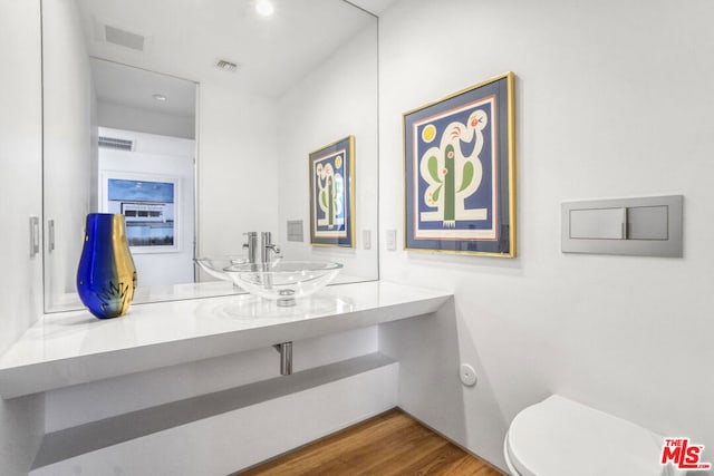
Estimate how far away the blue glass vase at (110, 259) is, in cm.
110.7
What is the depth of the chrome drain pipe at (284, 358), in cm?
128.7
